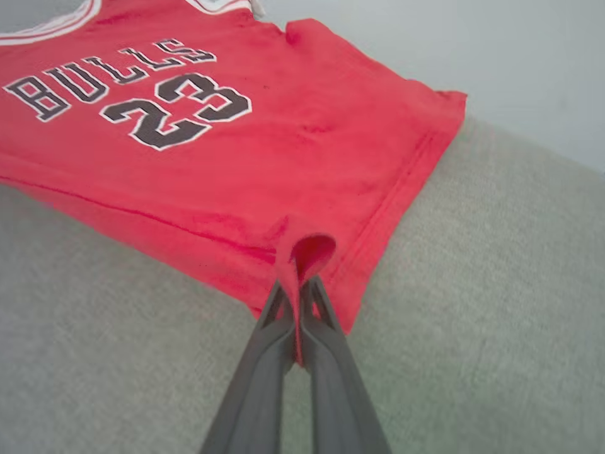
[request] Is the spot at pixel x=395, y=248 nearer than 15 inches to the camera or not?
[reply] yes
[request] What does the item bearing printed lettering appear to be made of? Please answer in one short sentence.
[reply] It appears to be made of fabric.
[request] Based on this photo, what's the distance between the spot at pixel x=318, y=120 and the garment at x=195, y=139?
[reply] That's roughly 3.5 inches.
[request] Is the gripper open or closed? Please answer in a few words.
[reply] Closed on a pinch of fabric.
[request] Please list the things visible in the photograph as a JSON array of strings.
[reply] ["red sleeveless jersey", "gripper", "grey surface"]
